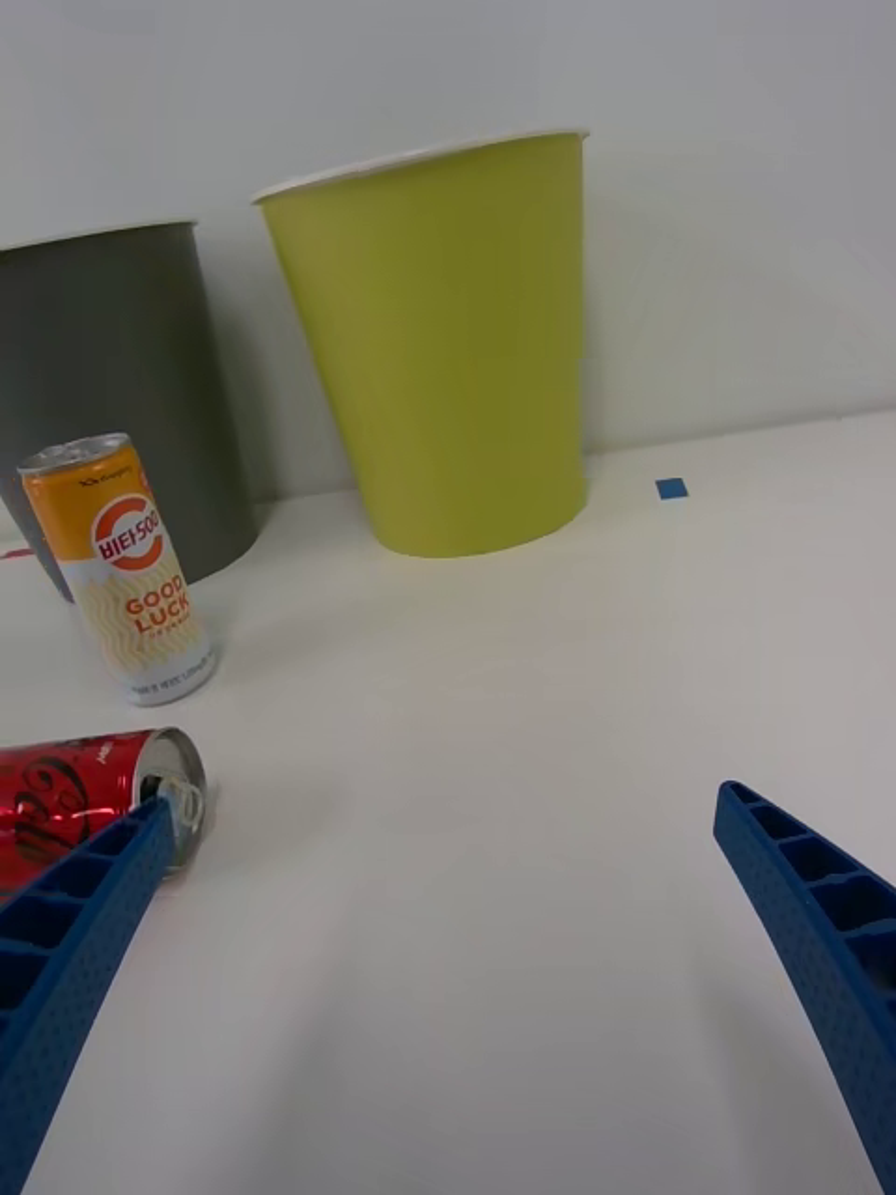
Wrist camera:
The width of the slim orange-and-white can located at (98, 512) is 5.1 cm.
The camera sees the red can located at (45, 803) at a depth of 25.4 cm.
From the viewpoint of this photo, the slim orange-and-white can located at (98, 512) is 33.8 cm away.
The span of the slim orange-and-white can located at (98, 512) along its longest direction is 13.7 cm.
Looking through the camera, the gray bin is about 44.3 cm away.
